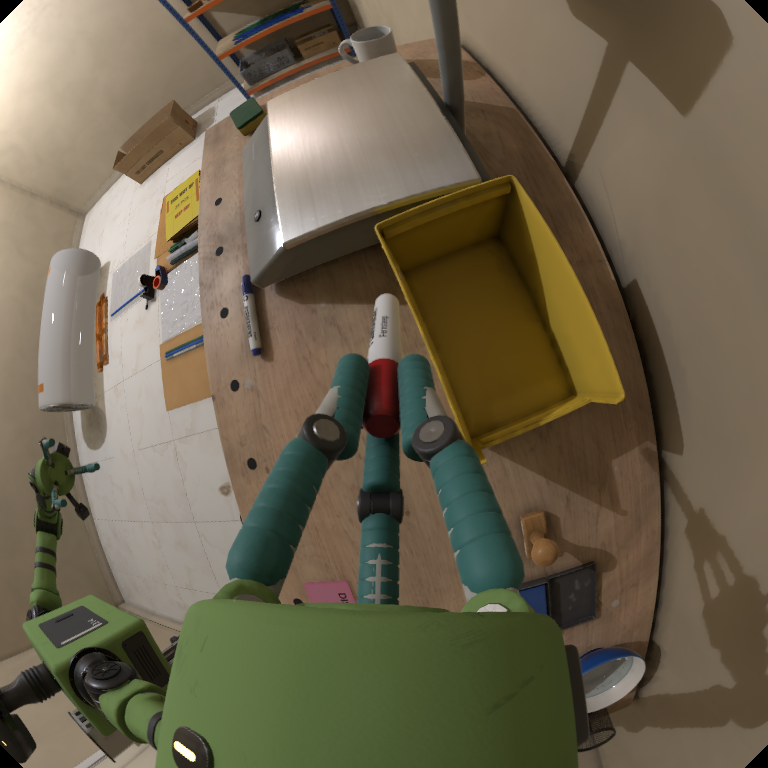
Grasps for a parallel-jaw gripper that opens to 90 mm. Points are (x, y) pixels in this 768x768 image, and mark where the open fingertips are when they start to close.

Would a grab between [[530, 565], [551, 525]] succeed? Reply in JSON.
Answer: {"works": true}

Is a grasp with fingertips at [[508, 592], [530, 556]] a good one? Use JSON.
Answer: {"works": false, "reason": "finger_hits_object"}

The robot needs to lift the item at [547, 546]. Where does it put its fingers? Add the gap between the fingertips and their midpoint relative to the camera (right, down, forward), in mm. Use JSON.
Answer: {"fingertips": [[521, 557], [560, 533]], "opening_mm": 52, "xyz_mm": [179, 184, 298]}

